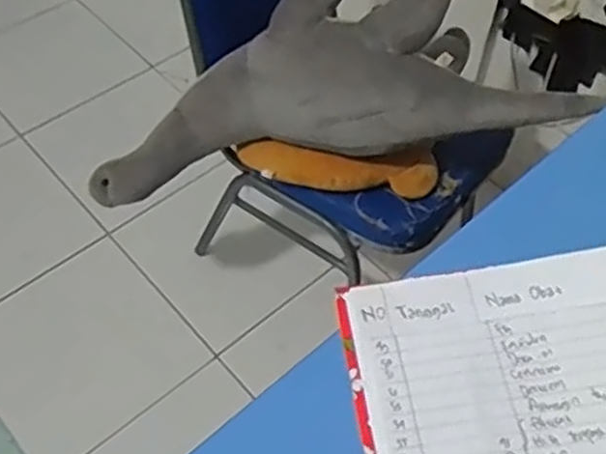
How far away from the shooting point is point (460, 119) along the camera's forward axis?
1048 millimetres

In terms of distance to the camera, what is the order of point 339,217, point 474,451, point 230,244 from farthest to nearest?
point 230,244
point 339,217
point 474,451

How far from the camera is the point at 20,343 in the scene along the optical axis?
1719mm

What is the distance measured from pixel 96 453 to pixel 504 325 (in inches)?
50.40

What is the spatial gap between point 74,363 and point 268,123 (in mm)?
947

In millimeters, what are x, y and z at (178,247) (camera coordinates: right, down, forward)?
(-296, 48, 1775)

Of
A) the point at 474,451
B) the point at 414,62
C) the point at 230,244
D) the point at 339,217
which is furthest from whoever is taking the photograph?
the point at 230,244

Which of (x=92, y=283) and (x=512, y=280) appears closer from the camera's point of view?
(x=512, y=280)

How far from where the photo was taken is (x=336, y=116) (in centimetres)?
107.2

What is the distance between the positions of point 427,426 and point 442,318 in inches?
1.96

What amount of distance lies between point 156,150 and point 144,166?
32mm

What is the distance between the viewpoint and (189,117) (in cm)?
117.6

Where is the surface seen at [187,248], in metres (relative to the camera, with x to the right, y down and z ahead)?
(-0.276, 0.050, 1.777)

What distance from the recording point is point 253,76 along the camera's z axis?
44.55 inches

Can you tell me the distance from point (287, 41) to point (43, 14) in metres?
1.53

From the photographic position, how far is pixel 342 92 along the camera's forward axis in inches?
42.18

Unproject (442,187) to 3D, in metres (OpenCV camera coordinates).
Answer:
(0.221, -0.063, 1.181)

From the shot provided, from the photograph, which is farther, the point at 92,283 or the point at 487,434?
the point at 92,283

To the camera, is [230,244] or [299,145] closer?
[299,145]

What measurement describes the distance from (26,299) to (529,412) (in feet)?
5.15

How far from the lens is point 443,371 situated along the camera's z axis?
1.043ft

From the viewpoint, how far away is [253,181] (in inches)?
52.64

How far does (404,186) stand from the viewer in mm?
1150
